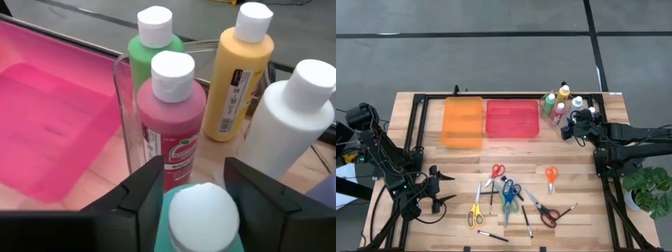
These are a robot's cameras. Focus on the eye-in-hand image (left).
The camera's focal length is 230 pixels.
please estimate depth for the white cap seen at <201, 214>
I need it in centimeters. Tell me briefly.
Depth: 7.9 cm.
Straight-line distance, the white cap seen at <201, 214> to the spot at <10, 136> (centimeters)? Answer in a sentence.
It comes to 32.2 cm.
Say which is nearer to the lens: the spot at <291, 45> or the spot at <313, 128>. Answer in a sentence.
The spot at <313, 128> sits closer.
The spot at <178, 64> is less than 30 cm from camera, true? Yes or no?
Yes
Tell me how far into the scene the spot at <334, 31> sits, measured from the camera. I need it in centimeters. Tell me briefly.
Around 215.7 cm.
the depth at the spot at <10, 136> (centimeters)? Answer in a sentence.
Its depth is about 30.9 cm.
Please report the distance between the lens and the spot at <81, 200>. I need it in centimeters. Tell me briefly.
Around 25.8 cm.
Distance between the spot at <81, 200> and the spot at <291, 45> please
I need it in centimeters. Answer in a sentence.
I get 226.3 cm.
